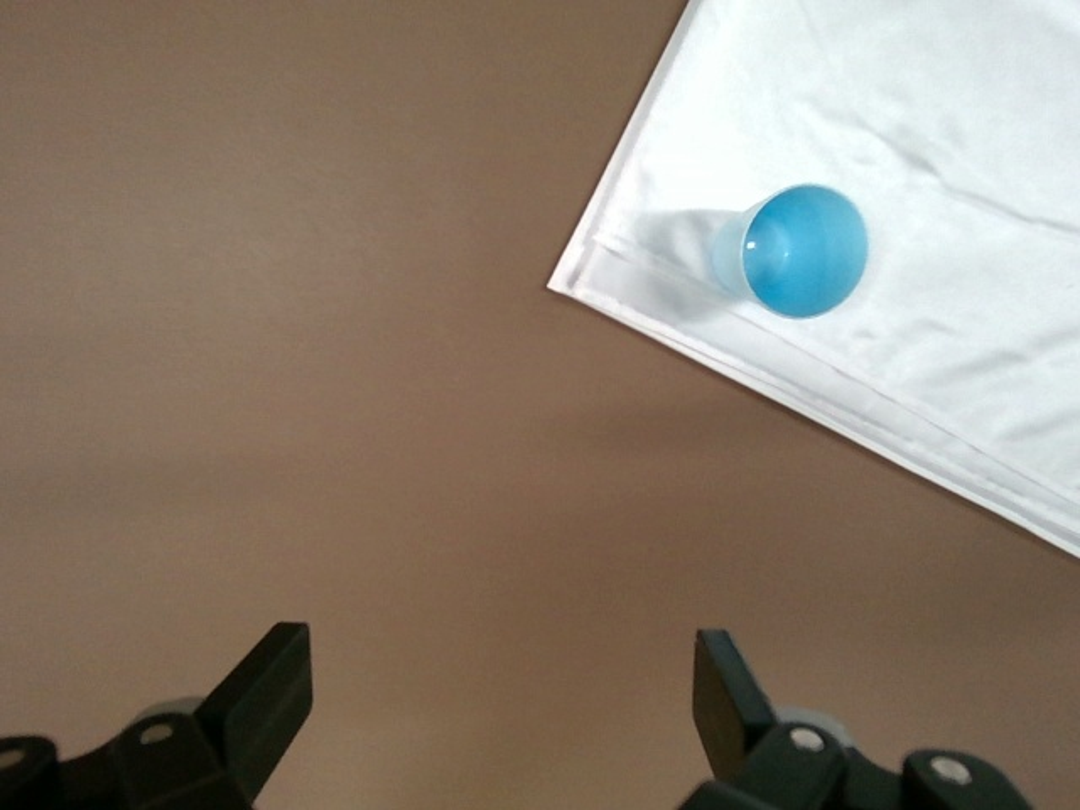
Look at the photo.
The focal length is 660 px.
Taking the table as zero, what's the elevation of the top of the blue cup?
77 mm
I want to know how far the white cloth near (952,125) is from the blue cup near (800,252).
144 mm
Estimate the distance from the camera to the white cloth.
444 mm
